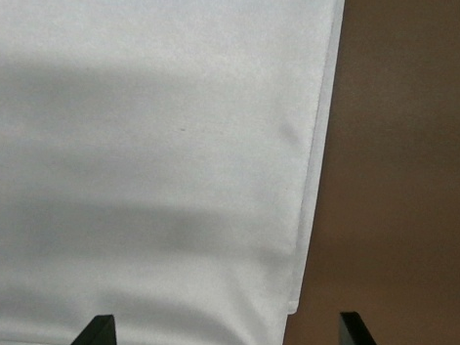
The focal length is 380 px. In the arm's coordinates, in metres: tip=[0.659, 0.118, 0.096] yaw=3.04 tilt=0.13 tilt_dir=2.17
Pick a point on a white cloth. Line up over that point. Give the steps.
White cloth: at (135, 139)
Where the gripper would land: (224, 243)
Error right in the image ≈ -0.053 m
Error up in the image ≈ 0.069 m
Image right, in the arm's axes = (cos(yaw), sin(yaw)) = (cos(3.04), sin(3.04)) = (-0.995, 0.101)
Image up, in the arm's axes = (-sin(yaw), cos(yaw)) = (-0.101, -0.995)
Move = error right · image right + error up · image up = -0.053 · (-0.995, 0.101) + 0.069 · (-0.101, -0.995) = (0.046, -0.074) m
Goal = tip + move = (0.659, 0.118) + (0.046, -0.074) = (0.705, 0.044) m
Length of the move = √(0.046² + (-0.074)²) = 0.087 m
Lined up already (within 0.02 m)? 0.087 ≥ 0.02, so no
